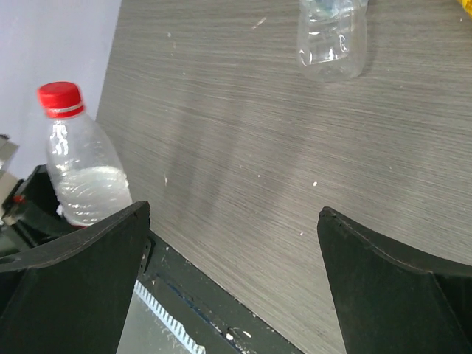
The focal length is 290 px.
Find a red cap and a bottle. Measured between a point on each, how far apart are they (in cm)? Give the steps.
Red cap: at (60, 97), depth ≈ 22.8 cm
Bottle: at (87, 176), depth ≈ 27.0 cm
Gap across the image ≈ 6.3 cm
Depth gap = 27.0 − 22.8 = 4.2 cm
Straight-line distance = √(gap across the image² + depth gap²) = √(6.3² + 4.2²) = 7.6 cm
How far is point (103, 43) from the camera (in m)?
0.708
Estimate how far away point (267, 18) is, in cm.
39.3
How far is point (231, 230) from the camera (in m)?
0.412
